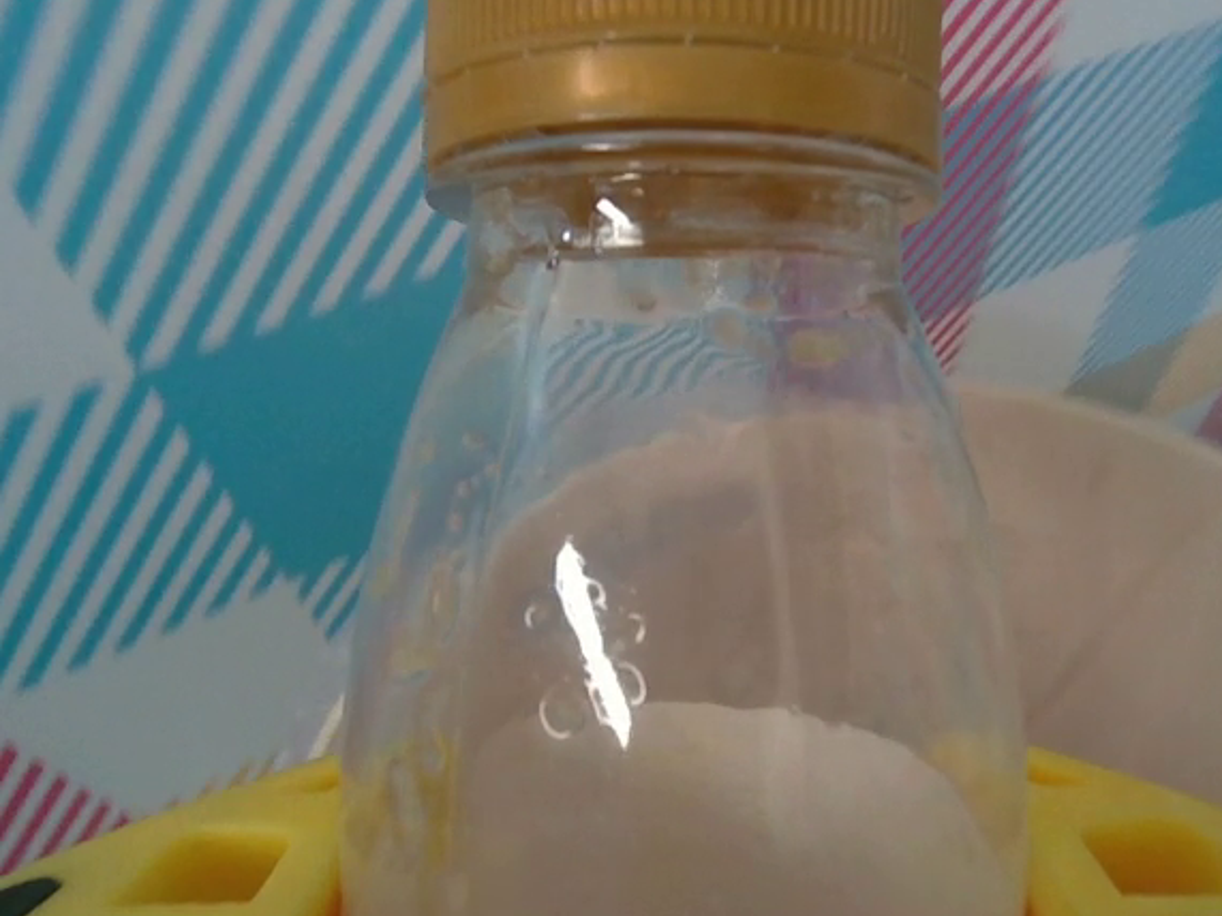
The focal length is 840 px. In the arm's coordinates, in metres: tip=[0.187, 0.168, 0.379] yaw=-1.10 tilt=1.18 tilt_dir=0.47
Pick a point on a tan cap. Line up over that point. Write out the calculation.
Tan cap: pixel (681, 58)
Where the gripper would land: (679, 785)
Offset right in the picture ≈ 0.000 m
Offset up in the picture ≈ 0.022 m
Picture right, in the arm's axes = (cos(yaw), sin(yaw)) = (cos(-1.10), sin(-1.10)) = (0.454, -0.891)
Picture up, in the arm's axes = (-sin(yaw), cos(yaw)) = (0.891, 0.454)
Move = offset right * picture right + offset up * picture up = 0.000 * (0.454, -0.891) + 0.022 * (0.891, 0.454) = (0.020, 0.010) m
Target = tip + move = (0.187, 0.168) + (0.020, 0.010) = (0.207, 0.178) m
Length of the move = sqrt(0.020^2 + 0.010^2) = 0.022 m
Lined up before moving (within 0.02 m)? 0.022 >= 0.02, so no
